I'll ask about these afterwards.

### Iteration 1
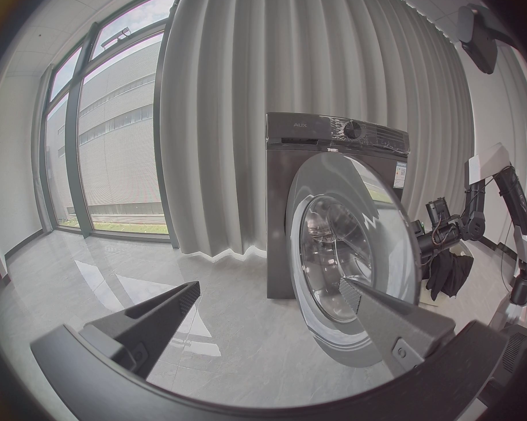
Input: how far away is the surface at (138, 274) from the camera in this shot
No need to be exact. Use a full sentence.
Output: The z-distance from the camera to the surface at (138, 274) is 32 in.
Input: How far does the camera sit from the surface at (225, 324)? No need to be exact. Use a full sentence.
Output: Along the camera's viewing axis, the surface at (225, 324) is 23 in out.
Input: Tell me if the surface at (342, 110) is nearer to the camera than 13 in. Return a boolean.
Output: False

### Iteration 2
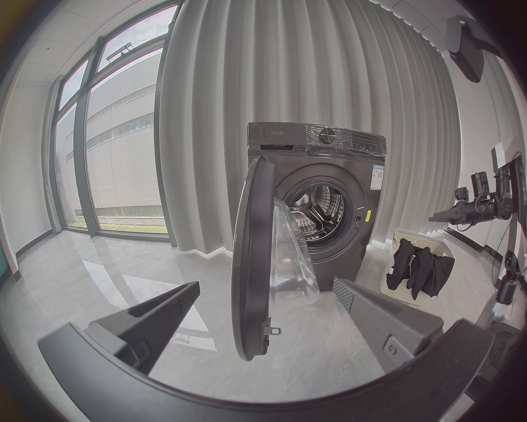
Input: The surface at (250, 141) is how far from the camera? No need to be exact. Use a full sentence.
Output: In this image, the depth of the surface at (250, 141) is roughly 19 in.
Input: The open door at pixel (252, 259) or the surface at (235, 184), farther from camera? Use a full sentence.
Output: Ranking the open door at pixel (252, 259) and the surface at (235, 184) by depth, the farther comes out as the surface at (235, 184).
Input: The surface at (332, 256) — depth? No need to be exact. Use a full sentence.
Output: The z-distance from the camera to the surface at (332, 256) is 25 in.

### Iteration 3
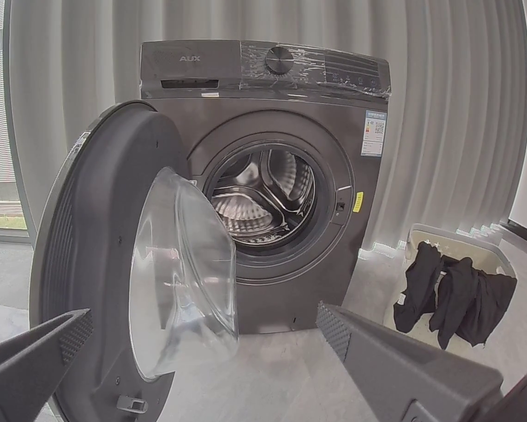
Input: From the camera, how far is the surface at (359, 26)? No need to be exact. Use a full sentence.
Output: The camera's distance to the surface at (359, 26) comes out to 33 in.
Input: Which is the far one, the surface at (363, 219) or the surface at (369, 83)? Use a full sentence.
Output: Depth comparison of the surface at (363, 219) and the surface at (369, 83): the farther is the surface at (363, 219).
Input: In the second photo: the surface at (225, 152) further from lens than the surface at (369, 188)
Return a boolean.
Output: True
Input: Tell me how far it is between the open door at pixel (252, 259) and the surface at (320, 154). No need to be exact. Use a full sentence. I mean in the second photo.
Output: From the open door at pixel (252, 259) to the surface at (320, 154) it is 19 in.
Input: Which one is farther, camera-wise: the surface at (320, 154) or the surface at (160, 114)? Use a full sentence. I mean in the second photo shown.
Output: Given the surface at (320, 154) and the surface at (160, 114), the farther one from the lens is the surface at (160, 114).
